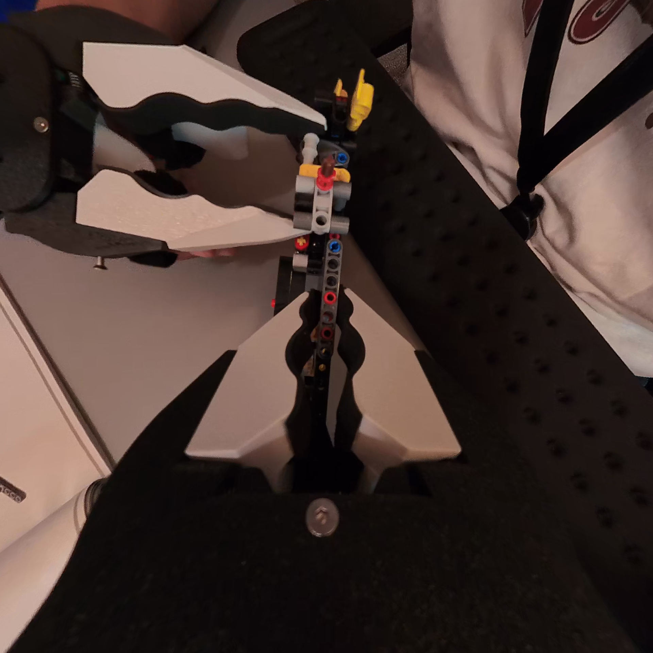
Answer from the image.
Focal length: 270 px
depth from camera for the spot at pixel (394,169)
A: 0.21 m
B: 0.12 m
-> A: 0.21 m
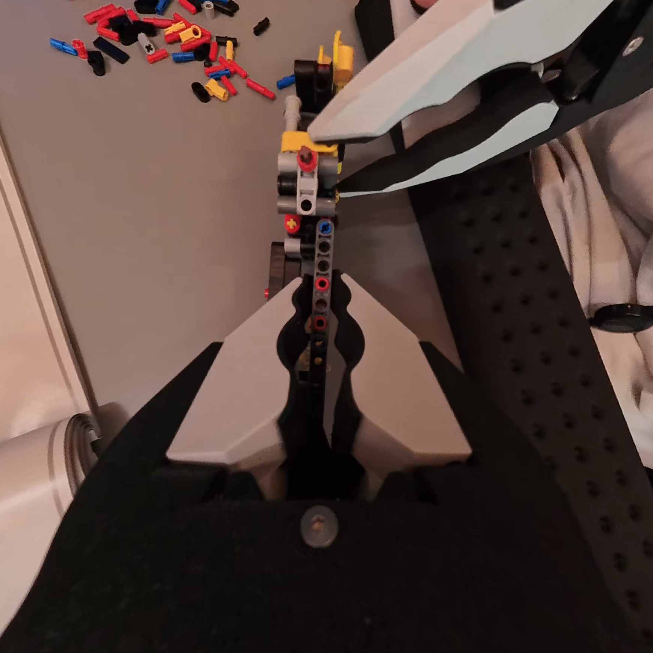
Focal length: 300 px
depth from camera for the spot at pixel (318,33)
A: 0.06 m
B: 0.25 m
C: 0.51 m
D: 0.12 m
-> B: 0.25 m
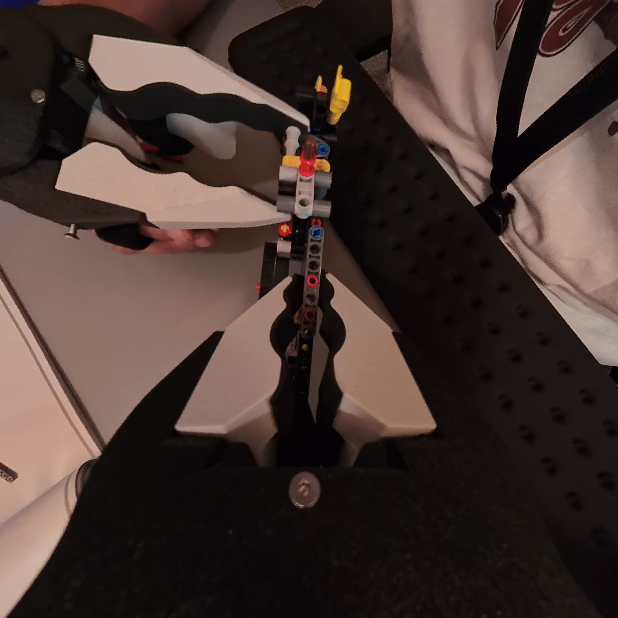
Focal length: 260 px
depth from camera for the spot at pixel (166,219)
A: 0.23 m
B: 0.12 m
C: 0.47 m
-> B: 0.12 m
